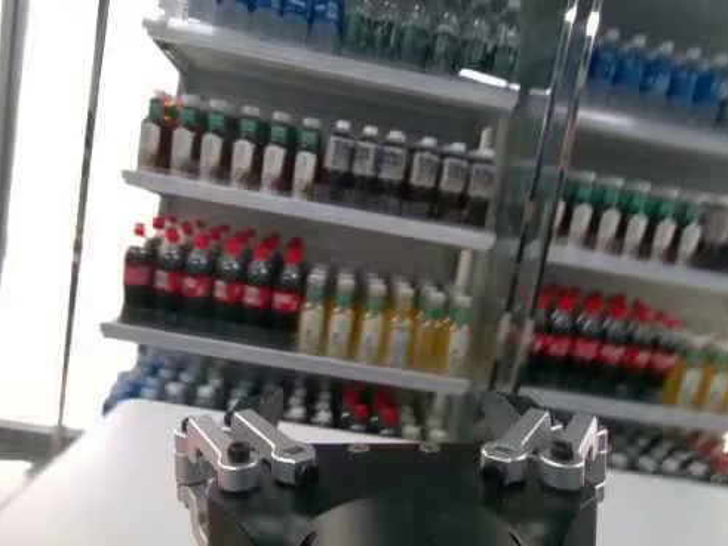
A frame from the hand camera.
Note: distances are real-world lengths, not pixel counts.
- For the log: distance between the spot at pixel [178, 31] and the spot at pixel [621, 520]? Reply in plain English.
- Estimated: 1.26 m.
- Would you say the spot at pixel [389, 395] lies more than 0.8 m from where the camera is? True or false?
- True.
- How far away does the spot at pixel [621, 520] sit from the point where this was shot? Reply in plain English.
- The camera is 0.56 m from the spot at pixel [621, 520].
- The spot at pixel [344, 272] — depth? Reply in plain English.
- Its depth is about 1.28 m.
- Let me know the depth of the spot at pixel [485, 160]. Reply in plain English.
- Close to 1.20 m.
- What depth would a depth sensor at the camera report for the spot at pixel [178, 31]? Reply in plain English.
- 1.13 m, roughly.
